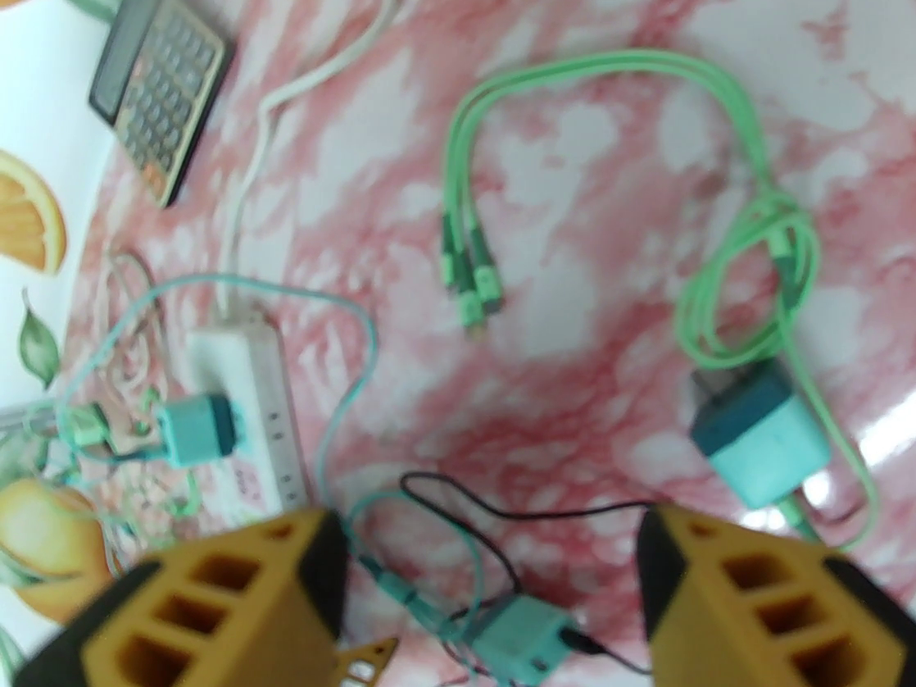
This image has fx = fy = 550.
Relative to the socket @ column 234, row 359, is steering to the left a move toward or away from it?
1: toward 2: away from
1
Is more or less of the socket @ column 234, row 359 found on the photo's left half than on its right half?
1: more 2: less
1
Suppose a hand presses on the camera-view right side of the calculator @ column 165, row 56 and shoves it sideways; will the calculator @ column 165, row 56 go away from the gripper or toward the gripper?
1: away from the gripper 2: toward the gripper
1
